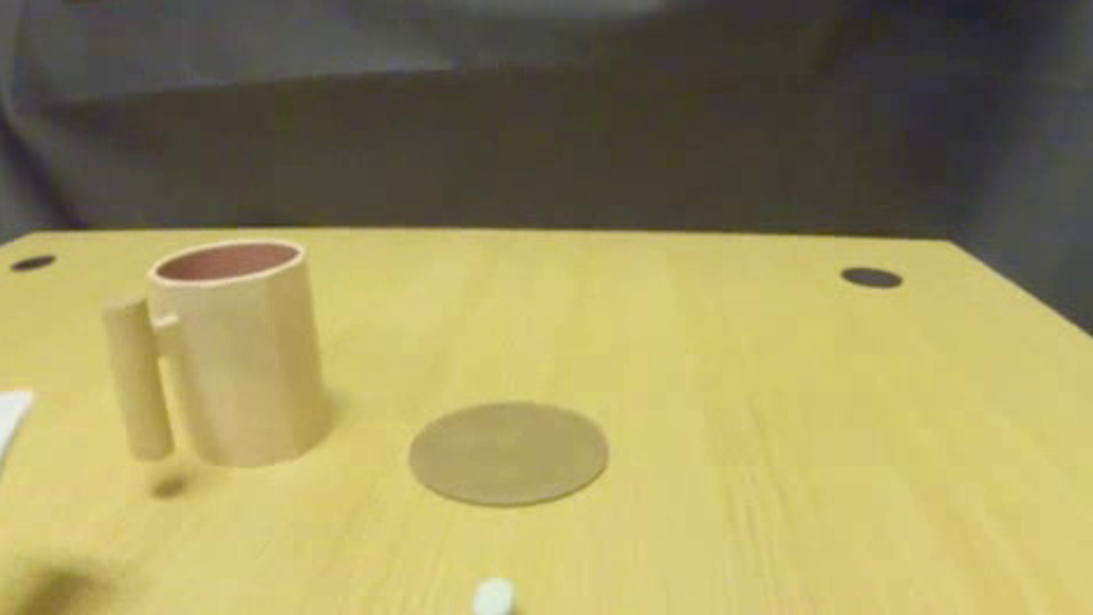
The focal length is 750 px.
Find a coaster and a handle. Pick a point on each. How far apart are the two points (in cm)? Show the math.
Coaster: at (509, 453), depth: about 32.9 cm
Handle: at (136, 329), depth: about 25.8 cm
Gap across the image: about 15.5 cm
Depth gap = 32.9 - 25.8 = 7.1 cm
Distance = sqrt(gap across the image^2 + depth gap^2) = sqrt(15.5^2 + 7.1^2) = 17.0 cm
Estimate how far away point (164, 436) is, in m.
0.271
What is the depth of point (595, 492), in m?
0.298
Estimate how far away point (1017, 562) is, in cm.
22.6
